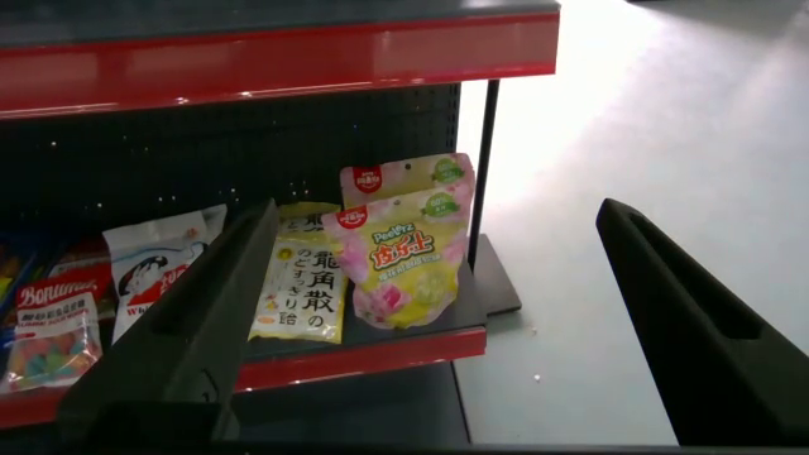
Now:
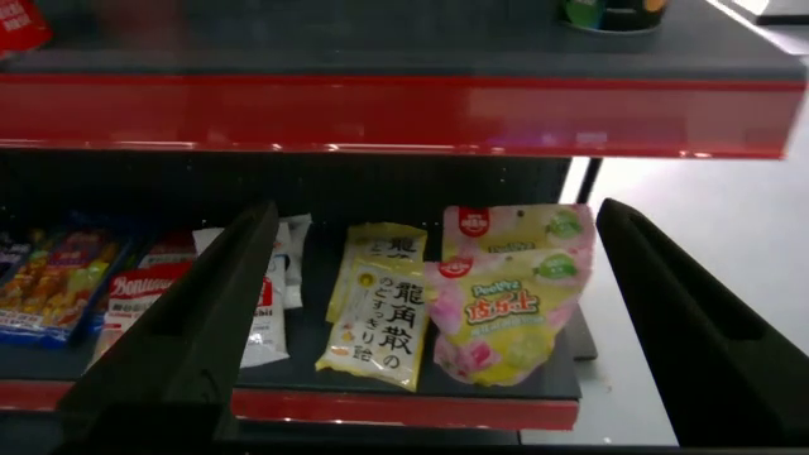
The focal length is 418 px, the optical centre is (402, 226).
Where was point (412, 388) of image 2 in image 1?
[338, 341]
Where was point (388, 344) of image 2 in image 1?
[311, 306]
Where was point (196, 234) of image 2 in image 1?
[107, 235]
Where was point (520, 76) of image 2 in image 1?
[342, 22]
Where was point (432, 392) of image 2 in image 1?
[357, 342]
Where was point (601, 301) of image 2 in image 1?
[522, 261]
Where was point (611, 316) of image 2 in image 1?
[529, 269]
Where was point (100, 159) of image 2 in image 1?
out of view
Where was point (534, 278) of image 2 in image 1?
[423, 219]
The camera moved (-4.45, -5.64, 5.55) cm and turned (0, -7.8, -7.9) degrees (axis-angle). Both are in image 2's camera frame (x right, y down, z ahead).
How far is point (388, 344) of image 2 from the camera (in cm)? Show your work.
In image 1: (311, 306)
Lens distortion: small
Corrected for the turn = (311, 306) rotated by (0, 7.8, 7.9) degrees = (359, 295)
Parallax in y = 295 − 344 = -49 px
Pixels from centre = 295 − 226 = 69 px
Depth = (focal length × move down − pixels from centre × move ahead) / parallax = (418 × (-5.64) − 69 × 5.55) / (-49) = (-2357.52 − 382.95) / (-49) = -2740.47 / (-49) = 55.9 cm
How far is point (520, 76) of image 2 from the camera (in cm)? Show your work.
In image 1: (342, 22)
Lens distortion: small
Corrected for the turn = (342, 22) rotated by (0, 7.8, 7.9) degrees = (427, 21)
Parallax in x = 427 − 520 = -93 px
Pixels from centre = 427 − 402 = 25 px
Depth = (focal length × move right − pixels from centre × move ahead) / parallax = (418 × (-4.45) − 25 × 5.55) / (-93) = (-1860.1 − 138.75) / (-93) = -1998.85 / (-93) = 21.5 cm
